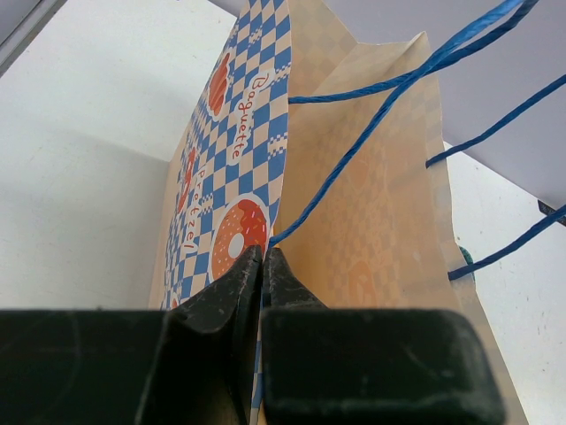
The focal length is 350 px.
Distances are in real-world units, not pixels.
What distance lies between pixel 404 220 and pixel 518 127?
617 millimetres

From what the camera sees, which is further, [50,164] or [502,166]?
[502,166]

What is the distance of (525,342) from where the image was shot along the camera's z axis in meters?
0.607

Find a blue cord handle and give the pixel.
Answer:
(381, 115)

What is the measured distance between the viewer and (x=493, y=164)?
2.502 ft

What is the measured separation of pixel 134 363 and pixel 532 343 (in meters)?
0.781

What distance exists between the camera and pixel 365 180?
0.264 metres

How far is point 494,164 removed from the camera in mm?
762

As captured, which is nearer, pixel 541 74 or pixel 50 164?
pixel 50 164

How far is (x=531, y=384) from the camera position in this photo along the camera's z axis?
577 millimetres

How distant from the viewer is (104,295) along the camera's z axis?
13.76 inches

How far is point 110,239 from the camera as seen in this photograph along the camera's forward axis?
0.371m

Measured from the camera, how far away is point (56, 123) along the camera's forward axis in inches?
15.32

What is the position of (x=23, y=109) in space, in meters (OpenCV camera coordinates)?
(-0.279, -0.118, 0.379)

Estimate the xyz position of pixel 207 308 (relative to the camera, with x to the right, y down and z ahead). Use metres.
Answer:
(-0.016, 0.022, 0.081)

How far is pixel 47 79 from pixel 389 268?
43.1cm

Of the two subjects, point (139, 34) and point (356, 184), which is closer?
point (356, 184)

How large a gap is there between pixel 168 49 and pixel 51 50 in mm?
146
